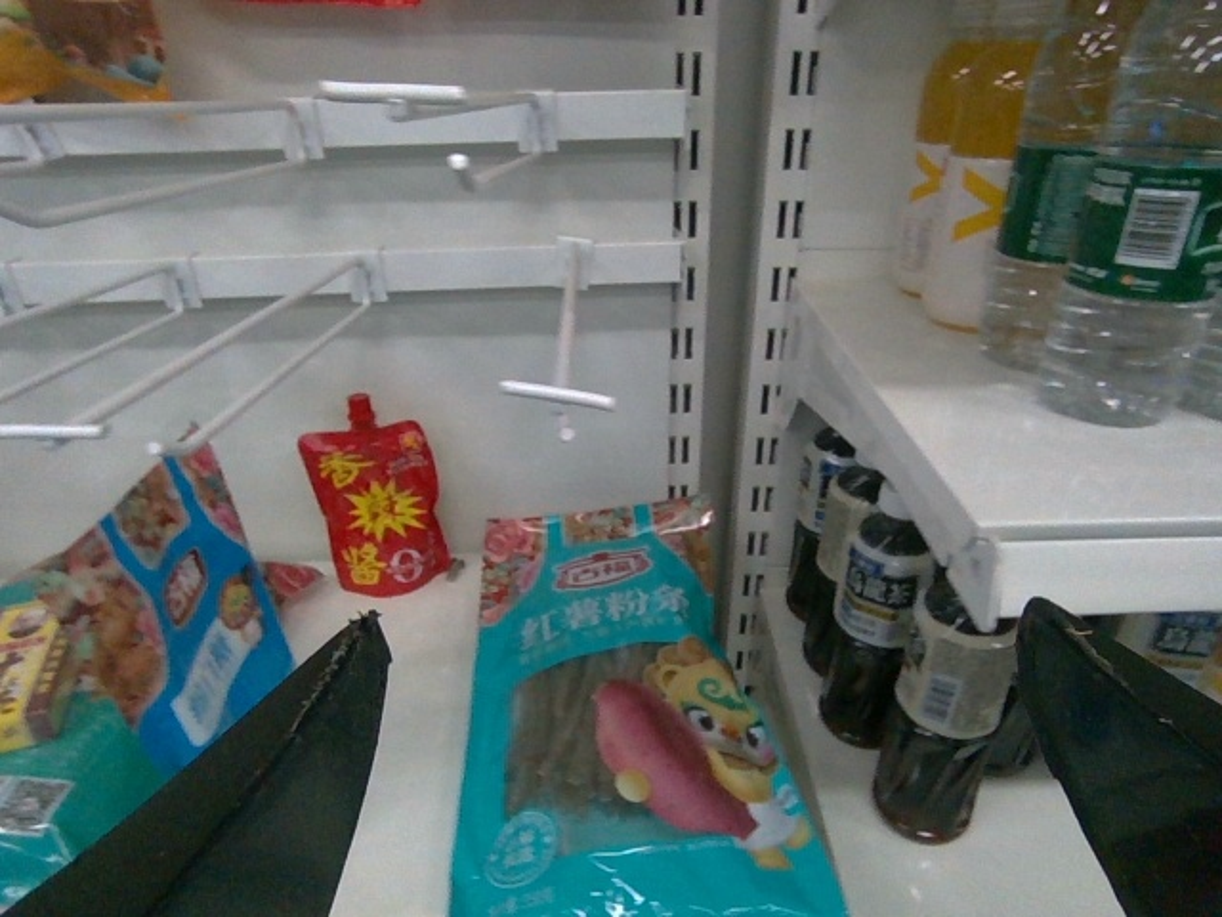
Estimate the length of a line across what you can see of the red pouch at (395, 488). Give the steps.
Real size ≈ 9.1 cm
Opposite edges: (323, 511), (436, 476)
Size in pixels = √((436 − 323)² + (511 − 476)²) = 118 px
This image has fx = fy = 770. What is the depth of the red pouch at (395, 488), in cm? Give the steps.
Depth = focal length × real size ÷ size in pixels = 770 × 9.1 ÷ 118 = 59.4 cm
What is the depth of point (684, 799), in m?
0.417
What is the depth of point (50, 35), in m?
0.428
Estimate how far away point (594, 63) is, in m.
0.507
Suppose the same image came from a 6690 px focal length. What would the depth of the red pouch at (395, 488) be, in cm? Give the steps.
Depth = focal length × real size ÷ size in pixels = 6690 × 9.1 ÷ 118 = 515.9 cm
